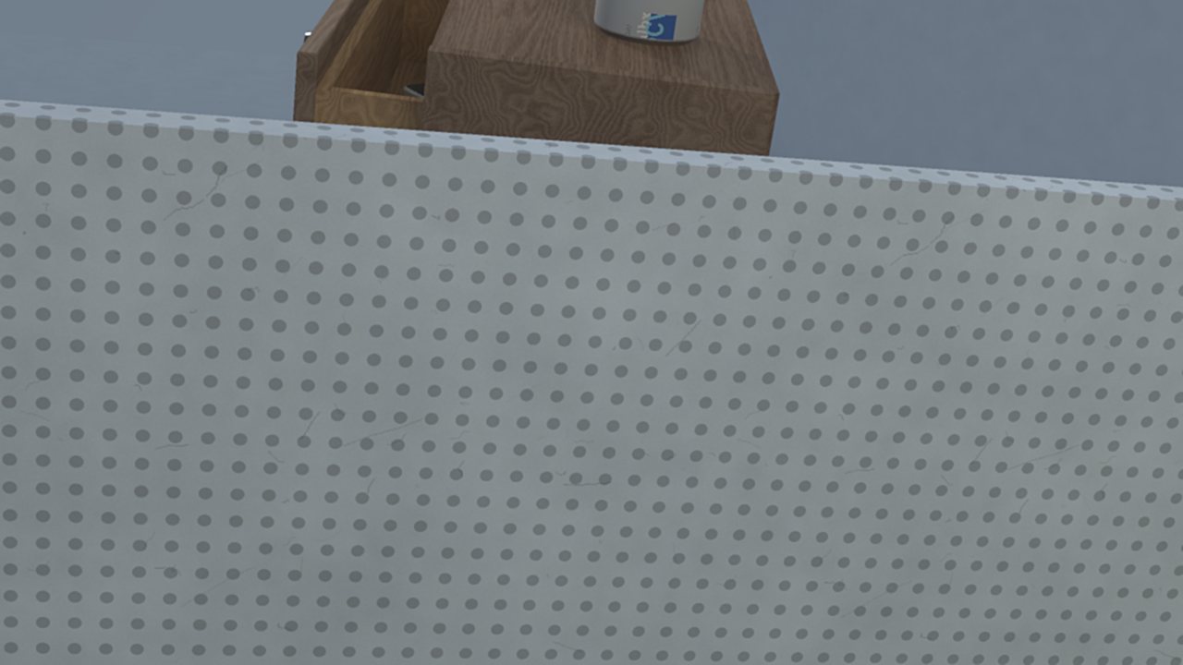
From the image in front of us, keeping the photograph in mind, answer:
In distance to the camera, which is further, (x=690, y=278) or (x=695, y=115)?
(x=695, y=115)

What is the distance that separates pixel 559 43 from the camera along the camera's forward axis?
1.007 m

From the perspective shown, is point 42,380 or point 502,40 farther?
point 502,40

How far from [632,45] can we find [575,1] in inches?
4.33

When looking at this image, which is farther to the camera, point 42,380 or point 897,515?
point 897,515

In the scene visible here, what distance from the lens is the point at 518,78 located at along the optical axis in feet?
3.139

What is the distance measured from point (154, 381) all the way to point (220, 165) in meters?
0.097

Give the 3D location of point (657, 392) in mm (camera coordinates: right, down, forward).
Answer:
(29, 26, 734)

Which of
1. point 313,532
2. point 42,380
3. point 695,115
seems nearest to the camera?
point 42,380

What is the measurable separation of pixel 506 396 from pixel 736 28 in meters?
0.465

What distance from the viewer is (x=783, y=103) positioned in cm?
512.8

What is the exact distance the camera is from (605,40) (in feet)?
3.381

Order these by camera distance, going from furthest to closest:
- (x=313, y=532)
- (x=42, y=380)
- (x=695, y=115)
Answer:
(x=695, y=115), (x=313, y=532), (x=42, y=380)

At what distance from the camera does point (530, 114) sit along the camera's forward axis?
0.965m

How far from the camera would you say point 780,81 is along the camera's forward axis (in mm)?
5125

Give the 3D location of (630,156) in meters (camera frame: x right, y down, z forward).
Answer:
(0.016, -0.072, 0.694)

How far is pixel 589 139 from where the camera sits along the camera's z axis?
97.0cm

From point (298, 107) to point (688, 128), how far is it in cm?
22.6

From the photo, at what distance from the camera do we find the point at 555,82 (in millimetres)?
957

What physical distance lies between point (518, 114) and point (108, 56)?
476.9cm

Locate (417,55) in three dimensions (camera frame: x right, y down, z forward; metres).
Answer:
(-0.145, -0.230, 1.407)

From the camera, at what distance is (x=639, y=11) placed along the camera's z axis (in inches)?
40.23

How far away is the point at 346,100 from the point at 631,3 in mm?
182
